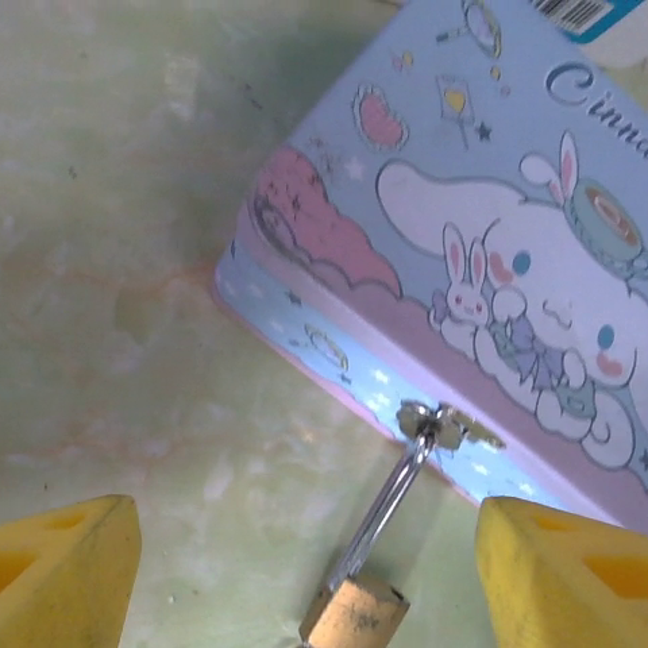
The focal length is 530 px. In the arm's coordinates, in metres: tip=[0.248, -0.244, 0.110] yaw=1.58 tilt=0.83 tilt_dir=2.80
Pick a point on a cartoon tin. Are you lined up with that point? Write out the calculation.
Cartoon tin: pixel (519, 270)
Going straight down, the gripper lands at: (209, 475)
Offset right in the picture: about 0.071 m
Offset up in the picture: about 0.058 m
Picture right, in the arm's axes = (cos(yaw), sin(yaw)) = (cos(1.58), sin(1.58)) = (-0.009, 1.000)
Picture up, in the arm's axes = (-sin(yaw), cos(yaw)) = (-1.000, -0.009)
Move = offset right * picture right + offset up * picture up = 0.071 * (-0.009, 1.000) + 0.058 * (-1.000, -0.009) = (-0.059, 0.070) m
New position = tip + move = (0.248, -0.244) + (-0.059, 0.070) = (0.189, -0.174) m
Length of the move = sqrt((-0.059)^2 + 0.070^2) = 0.092 m
Lined up (within 0.02 m)? 0.092 >= 0.02, so no
